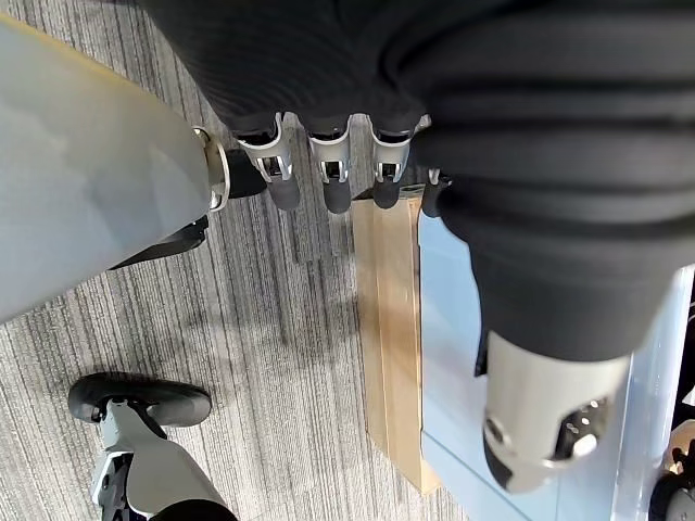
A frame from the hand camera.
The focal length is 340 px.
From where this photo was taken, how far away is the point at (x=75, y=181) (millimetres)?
I'd say 80 mm.
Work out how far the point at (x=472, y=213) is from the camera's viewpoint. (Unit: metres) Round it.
Roughly 0.06 m from the viewpoint.
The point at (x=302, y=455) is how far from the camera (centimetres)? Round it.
I'd estimate 65 cm.
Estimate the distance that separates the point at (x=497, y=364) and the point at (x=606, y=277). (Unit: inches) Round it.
The distance is about 1 in.
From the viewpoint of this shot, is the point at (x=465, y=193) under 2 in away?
no
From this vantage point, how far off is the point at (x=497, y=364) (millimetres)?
Depth: 71 mm.
